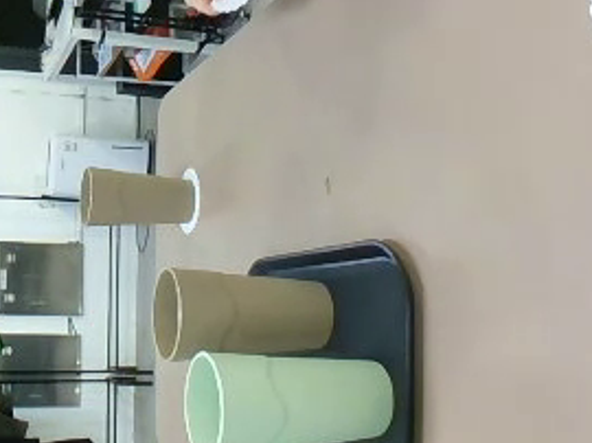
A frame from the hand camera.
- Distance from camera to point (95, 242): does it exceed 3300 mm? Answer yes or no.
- yes
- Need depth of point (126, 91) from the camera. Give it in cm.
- roughly 429.2 cm
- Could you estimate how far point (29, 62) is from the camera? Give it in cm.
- roughly 452.7 cm
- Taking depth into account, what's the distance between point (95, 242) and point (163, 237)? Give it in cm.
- roughly 342.4 cm
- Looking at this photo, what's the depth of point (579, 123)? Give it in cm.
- roughly 48.1 cm
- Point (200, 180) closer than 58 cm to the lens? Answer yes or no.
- no
